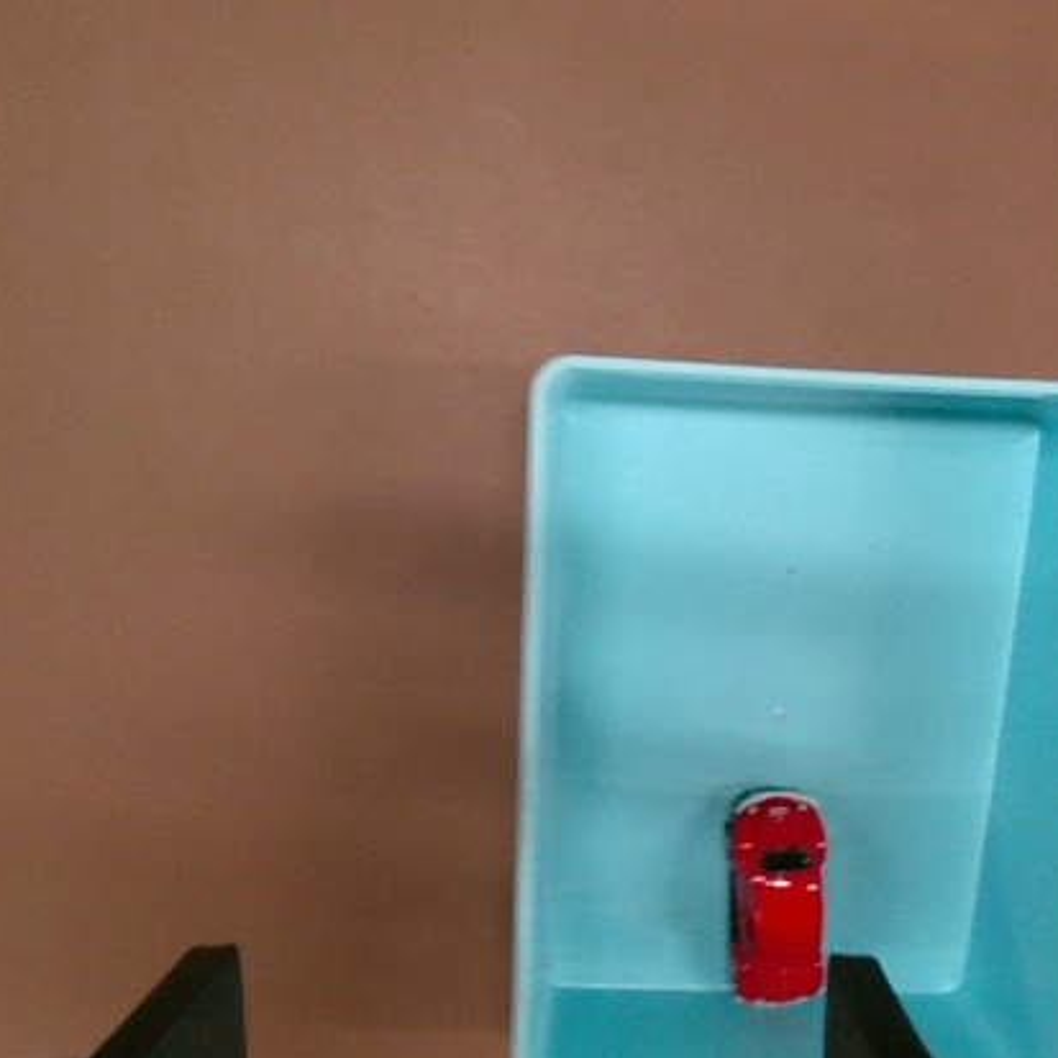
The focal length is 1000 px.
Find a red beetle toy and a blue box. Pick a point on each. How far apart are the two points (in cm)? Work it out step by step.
Red beetle toy: at (774, 831), depth ≈ 46.0 cm
Blue box: at (872, 595), depth ≈ 46.6 cm
Difference in the image plane ≈ 11.9 cm
Depth difference = 46.6 - 46.0 = 0.6 cm
Distance = √(difference in the image plane² + depth difference²) = √(11.9² + 0.6²) = 11.9 cm
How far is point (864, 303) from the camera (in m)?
0.439
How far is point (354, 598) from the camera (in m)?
0.456
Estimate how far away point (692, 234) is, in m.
0.429
